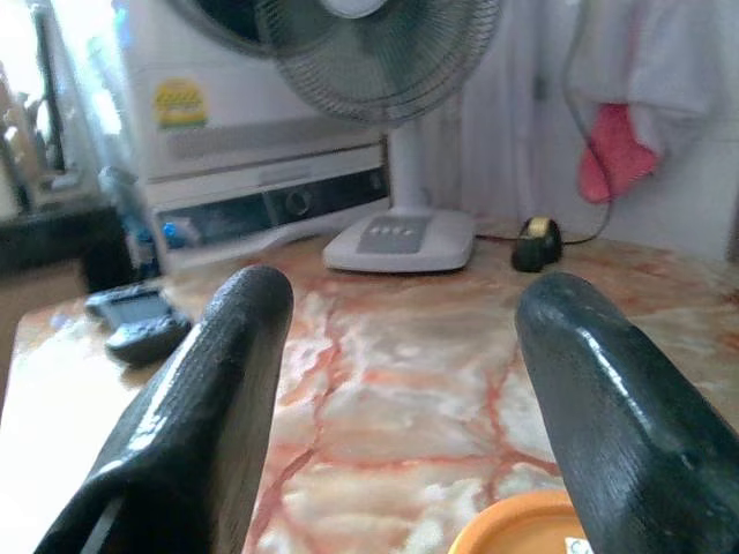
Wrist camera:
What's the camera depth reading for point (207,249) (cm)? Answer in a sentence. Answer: It's 89 centimetres away.
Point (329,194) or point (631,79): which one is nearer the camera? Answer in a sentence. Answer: The nearer one is point (631,79).
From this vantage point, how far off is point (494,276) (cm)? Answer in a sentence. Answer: I'd say 65 centimetres.
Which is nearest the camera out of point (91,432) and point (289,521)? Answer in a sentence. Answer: Point (289,521) is closest.
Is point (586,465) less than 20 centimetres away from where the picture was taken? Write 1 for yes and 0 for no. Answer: 1
